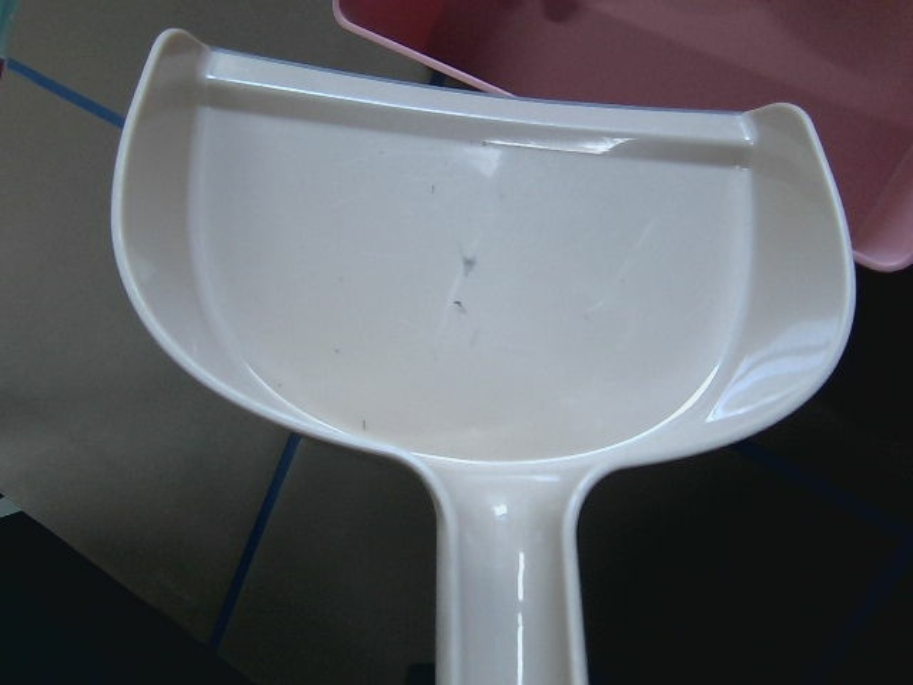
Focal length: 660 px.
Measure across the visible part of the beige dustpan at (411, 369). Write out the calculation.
True span ≈ 17.6 cm
Edge pixels: (152, 337), (785, 416)
Span in pixels = √((785 - 152)² + (416 - 337)²) = 638 px
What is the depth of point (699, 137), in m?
0.242
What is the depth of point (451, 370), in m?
0.218
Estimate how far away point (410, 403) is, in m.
0.212
